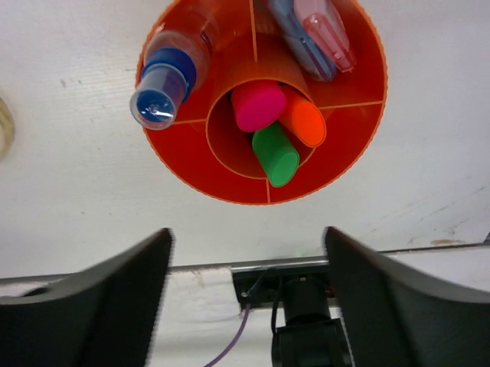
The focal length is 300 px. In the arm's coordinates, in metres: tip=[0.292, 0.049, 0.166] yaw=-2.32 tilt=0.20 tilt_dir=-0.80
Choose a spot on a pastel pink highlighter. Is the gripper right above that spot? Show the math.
Pastel pink highlighter: at (329, 39)
Spot straight below the gripper: (248, 171)
Offset right in the image ≈ 0.043 m
Offset up in the image ≈ 0.070 m
Image right, in the arm's axes = (cos(yaw), sin(yaw)) = (cos(-2.32), sin(-2.32)) = (-0.681, -0.732)
Image up, in the arm's axes = (-sin(yaw), cos(yaw)) = (0.732, -0.681)
Move = offset right × image right + offset up × image up = 0.043 × (-0.681, -0.732) + 0.070 × (0.732, -0.681) = (0.022, -0.079) m
New position = tip + move = (0.292, 0.049) + (0.022, -0.079) = (0.314, -0.030) m
Length of the move = √(0.022² + (-0.079)²) = 0.082 m
Lined up (within 0.02 m)? 0.082 ≥ 0.02, so no
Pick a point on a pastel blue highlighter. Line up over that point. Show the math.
Pastel blue highlighter: at (295, 34)
Spot straight below the gripper: (248, 171)
Offset right in the image ≈ 0.027 m
Offset up in the image ≈ 0.070 m
Image right, in the arm's axes = (cos(yaw), sin(yaw)) = (cos(-2.32), sin(-2.32)) = (-0.681, -0.732)
Image up, in the arm's axes = (-sin(yaw), cos(yaw)) = (0.732, -0.681)
Move = offset right × image right + offset up × image up = 0.027 × (-0.681, -0.732) + 0.070 × (0.732, -0.681) = (0.033, -0.067) m
New position = tip + move = (0.292, 0.049) + (0.033, -0.067) = (0.325, -0.018) m
Length of the move = √(0.033² + (-0.067)²) = 0.075 m
Already lined up (within 0.02 m)? 0.075 ≥ 0.02, so no
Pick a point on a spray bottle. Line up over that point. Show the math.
Spray bottle: at (164, 76)
Spot straight below the gripper: (248, 171)
Offset right in the image ≈ -0.033 m
Offset up in the image ≈ 0.068 m
Image right, in the arm's axes = (cos(yaw), sin(yaw)) = (cos(-2.32), sin(-2.32)) = (-0.681, -0.732)
Image up, in the arm's axes = (-sin(yaw), cos(yaw)) = (0.732, -0.681)
Move = offset right × image right + offset up × image up = -0.033 × (-0.681, -0.732) + 0.068 × (0.732, -0.681) = (0.072, -0.022) m
New position = tip + move = (0.292, 0.049) + (0.072, -0.022) = (0.364, 0.027) m
Length of the move = √(0.072² + (-0.022)²) = 0.075 m
Already lined up (within 0.02 m)? 0.075 ≥ 0.02, so no
